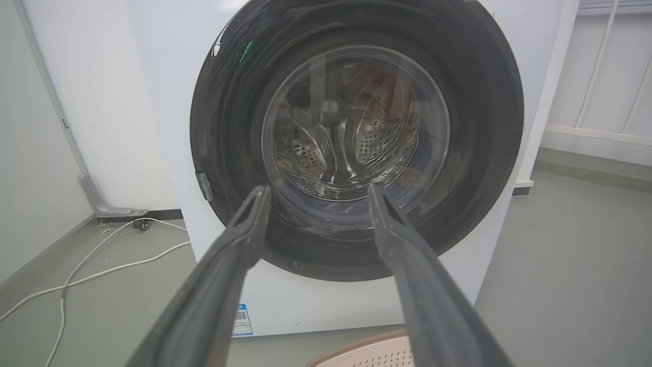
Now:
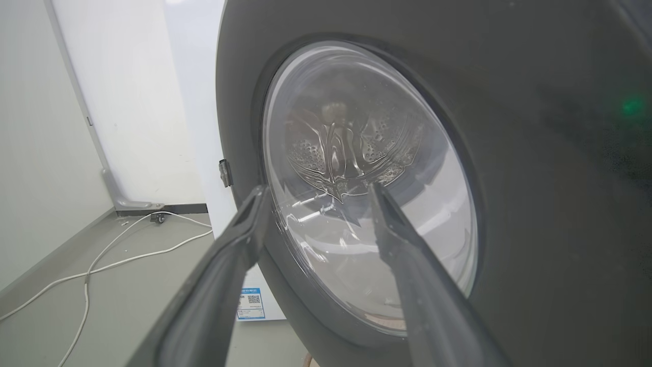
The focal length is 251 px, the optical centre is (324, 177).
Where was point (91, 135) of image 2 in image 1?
[67, 139]
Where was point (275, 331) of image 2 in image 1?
[265, 346]
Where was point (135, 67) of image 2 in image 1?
[112, 65]
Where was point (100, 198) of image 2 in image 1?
[79, 204]
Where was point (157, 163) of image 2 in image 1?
[138, 167]
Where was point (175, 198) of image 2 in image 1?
[160, 203]
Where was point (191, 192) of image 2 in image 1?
[174, 197]
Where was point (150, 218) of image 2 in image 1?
[132, 225]
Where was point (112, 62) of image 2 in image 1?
[88, 60]
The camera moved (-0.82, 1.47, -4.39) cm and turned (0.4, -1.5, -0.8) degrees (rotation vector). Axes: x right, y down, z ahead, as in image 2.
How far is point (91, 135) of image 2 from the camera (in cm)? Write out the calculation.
Same point in image 1: (67, 139)
Lens distortion: too large to triangulate
Depth ~ 100.1 cm
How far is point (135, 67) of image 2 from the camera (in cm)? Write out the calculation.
Same point in image 1: (112, 65)
Lens distortion: too large to triangulate
Depth ~ 91.6 cm
